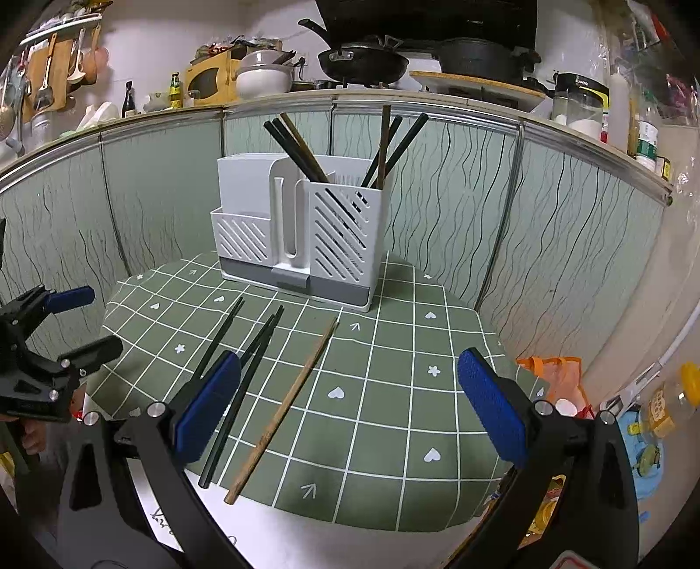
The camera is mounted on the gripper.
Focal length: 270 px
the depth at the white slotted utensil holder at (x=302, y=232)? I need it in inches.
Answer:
12.8 inches
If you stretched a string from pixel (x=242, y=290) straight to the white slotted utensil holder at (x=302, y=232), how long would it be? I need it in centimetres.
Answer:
13.1 centimetres
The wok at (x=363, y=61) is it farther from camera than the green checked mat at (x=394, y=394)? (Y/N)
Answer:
Y
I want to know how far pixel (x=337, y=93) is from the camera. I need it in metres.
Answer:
0.557 metres
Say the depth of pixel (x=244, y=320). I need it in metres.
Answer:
0.324 metres
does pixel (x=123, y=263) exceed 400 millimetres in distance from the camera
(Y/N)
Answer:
Y
